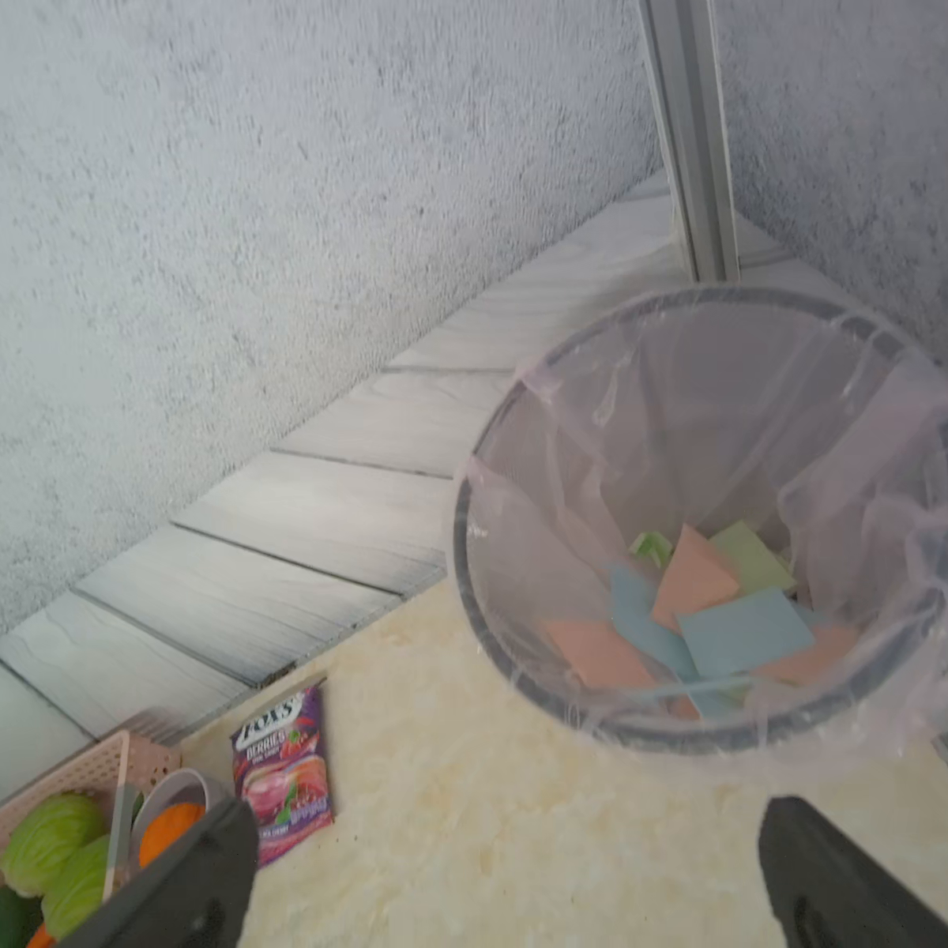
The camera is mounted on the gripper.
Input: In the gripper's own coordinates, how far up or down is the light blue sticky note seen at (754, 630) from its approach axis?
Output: down 136mm
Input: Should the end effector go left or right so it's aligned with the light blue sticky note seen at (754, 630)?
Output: right
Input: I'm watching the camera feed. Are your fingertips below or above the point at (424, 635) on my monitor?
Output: below
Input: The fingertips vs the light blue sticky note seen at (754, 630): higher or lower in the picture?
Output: lower
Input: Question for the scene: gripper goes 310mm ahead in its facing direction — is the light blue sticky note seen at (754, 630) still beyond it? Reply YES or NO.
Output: NO
